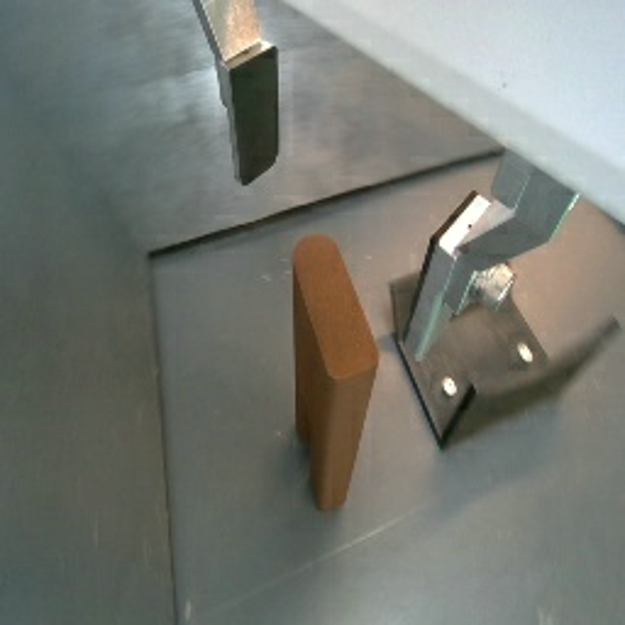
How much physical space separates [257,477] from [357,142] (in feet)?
0.918

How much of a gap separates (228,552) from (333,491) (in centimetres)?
8.2

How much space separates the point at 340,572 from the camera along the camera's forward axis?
0.855 ft

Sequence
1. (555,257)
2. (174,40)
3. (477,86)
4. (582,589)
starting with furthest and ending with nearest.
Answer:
(555,257) → (174,40) → (582,589) → (477,86)

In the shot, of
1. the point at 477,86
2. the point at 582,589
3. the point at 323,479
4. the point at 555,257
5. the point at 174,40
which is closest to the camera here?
the point at 477,86

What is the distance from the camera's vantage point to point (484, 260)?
9.8cm

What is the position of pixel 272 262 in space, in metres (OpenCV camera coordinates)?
(-0.033, -0.040, 0.385)

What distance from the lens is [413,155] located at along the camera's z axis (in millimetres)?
432

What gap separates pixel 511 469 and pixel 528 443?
2.5 cm

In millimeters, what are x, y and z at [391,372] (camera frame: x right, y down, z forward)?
(75, 37, 330)

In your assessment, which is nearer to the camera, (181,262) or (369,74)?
(181,262)

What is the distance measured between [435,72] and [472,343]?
0.294 m

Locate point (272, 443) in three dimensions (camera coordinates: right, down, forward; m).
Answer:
(-0.026, 0.076, 0.301)

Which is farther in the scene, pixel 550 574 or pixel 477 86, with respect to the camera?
pixel 550 574

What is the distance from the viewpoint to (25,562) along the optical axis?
195mm

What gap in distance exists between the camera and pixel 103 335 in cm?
29.4

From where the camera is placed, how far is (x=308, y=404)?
0.218 metres

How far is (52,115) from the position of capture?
0.344 metres

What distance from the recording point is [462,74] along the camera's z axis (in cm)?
7.0

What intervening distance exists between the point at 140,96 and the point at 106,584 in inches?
12.21

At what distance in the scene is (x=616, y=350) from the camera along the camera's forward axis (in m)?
0.341

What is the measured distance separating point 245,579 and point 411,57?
259 mm

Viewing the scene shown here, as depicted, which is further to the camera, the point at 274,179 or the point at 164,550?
the point at 274,179
